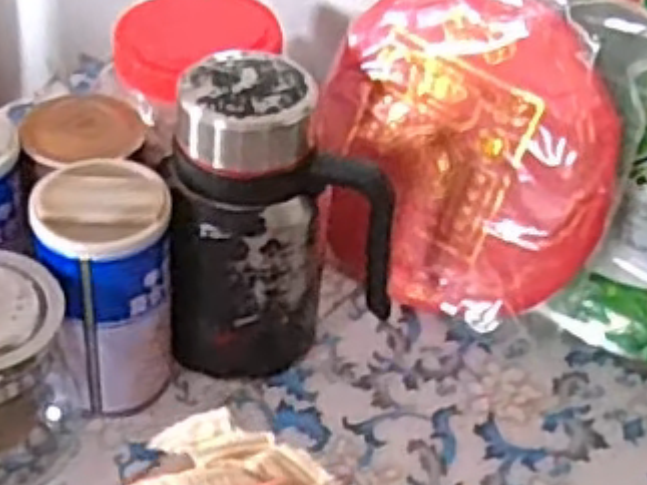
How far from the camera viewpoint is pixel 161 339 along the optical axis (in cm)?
59.4

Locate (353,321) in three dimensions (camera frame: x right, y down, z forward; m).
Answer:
(0.017, 0.046, 0.659)

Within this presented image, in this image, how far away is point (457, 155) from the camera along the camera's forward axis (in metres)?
0.623

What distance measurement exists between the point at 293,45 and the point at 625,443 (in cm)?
31.8

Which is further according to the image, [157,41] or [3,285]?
[157,41]

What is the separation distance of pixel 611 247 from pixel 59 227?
314 millimetres

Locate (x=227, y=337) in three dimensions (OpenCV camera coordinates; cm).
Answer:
(-5.0, 4.9, 59.1)

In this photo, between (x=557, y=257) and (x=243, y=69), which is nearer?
(x=243, y=69)

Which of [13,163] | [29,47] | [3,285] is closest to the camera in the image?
[3,285]

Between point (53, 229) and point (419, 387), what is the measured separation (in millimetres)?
222

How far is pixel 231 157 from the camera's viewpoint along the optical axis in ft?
1.798

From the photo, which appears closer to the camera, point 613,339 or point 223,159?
point 223,159

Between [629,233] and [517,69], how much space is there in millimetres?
119

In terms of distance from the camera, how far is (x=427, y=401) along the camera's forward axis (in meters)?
0.619

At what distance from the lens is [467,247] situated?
2.077 feet

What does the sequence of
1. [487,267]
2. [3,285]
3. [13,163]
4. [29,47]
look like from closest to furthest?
[3,285] → [13,163] → [487,267] → [29,47]

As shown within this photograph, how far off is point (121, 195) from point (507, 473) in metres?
0.242

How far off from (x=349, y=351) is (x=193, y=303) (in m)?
0.100

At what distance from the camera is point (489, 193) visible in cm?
61.7

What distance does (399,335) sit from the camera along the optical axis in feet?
2.137

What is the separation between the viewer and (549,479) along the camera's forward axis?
0.587 m

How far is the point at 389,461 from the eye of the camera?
59.0cm

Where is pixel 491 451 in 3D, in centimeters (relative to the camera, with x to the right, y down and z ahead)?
(8.8, 10.9, 59.8)
